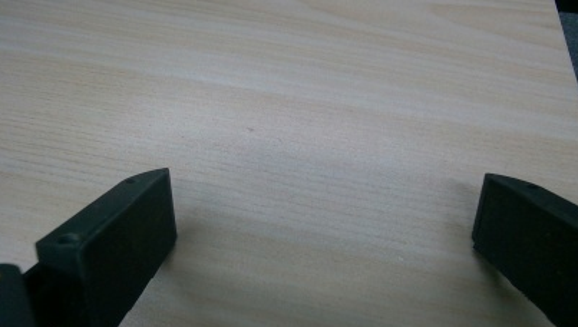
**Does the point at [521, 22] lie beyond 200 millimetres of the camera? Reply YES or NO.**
NO

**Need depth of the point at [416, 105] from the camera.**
88 millimetres from the camera.

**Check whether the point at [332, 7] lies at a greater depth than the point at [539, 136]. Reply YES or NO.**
YES

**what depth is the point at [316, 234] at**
70 millimetres or so.

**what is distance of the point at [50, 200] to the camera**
I'd estimate 75 millimetres.

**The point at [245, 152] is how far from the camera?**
The depth is 80 millimetres.

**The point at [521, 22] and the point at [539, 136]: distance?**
Estimated: 48 millimetres.

